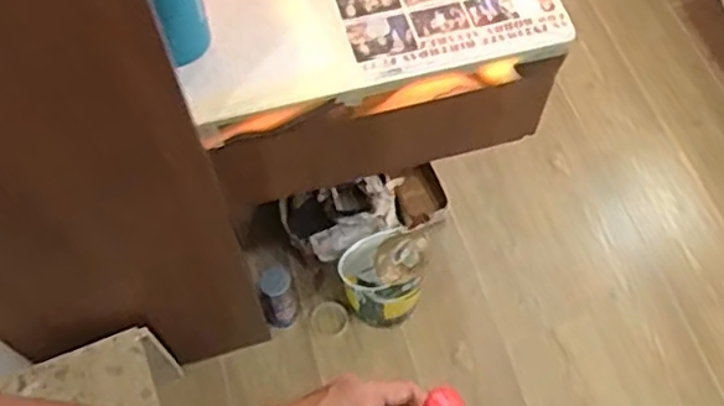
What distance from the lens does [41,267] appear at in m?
1.125

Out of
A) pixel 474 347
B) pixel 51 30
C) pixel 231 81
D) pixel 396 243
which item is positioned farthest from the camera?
pixel 474 347

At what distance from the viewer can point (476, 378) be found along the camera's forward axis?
157.2 centimetres

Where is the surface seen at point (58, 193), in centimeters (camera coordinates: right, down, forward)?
(-42.4, -1.3, 102.7)

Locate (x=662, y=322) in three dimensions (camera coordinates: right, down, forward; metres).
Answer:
(0.648, 0.258, 1.583)

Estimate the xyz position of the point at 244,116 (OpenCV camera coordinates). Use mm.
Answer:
(-148, -109, 927)

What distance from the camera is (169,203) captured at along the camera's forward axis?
1.136 meters

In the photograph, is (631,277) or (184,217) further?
(631,277)

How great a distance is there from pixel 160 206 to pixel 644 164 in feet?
3.988

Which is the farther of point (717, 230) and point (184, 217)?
point (717, 230)

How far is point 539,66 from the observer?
1.006 meters

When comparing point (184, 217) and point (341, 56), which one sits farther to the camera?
point (184, 217)

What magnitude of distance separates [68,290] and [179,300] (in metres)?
0.194

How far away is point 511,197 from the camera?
5.644 ft

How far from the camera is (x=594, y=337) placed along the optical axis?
157.5 cm

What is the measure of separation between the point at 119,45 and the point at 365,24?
31.9 cm

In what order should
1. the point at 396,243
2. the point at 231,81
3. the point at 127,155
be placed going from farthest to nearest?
the point at 396,243 > the point at 127,155 > the point at 231,81

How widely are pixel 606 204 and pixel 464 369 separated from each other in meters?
0.523

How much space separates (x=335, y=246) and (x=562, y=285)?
0.515m

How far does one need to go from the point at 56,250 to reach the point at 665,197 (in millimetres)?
1357

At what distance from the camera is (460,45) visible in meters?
0.966

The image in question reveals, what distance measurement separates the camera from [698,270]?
1.642m

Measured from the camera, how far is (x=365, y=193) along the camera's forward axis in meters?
1.606
